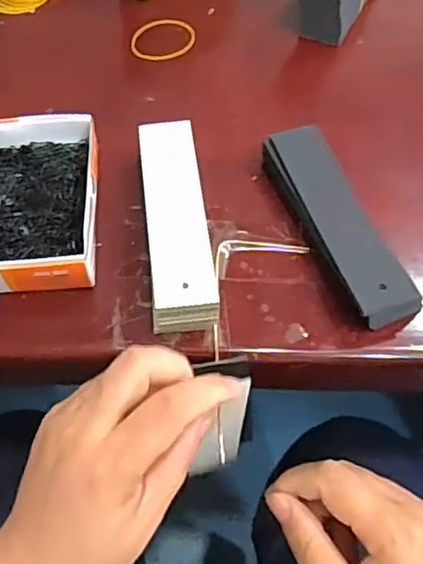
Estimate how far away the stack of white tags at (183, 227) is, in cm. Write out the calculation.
Opposite edges: (171, 121), (187, 331)
Real size ≈ 12.2 cm
Size in the image = √((187 - 171)² + (331 - 121)²) = 211 px
Focal length ≈ 600 px
Depth = focal length · real size / size in the image = 600 · 12.2 / 211 = 34.7 cm
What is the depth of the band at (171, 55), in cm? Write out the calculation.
Opposite edges: (130, 40), (196, 40)
Real size ≈ 5.2 cm
Size in the image = 196 - 130 = 66 px
Depth = focal length · real size / size in the image = 600 · 5.2 / 66 = 47.3 cm
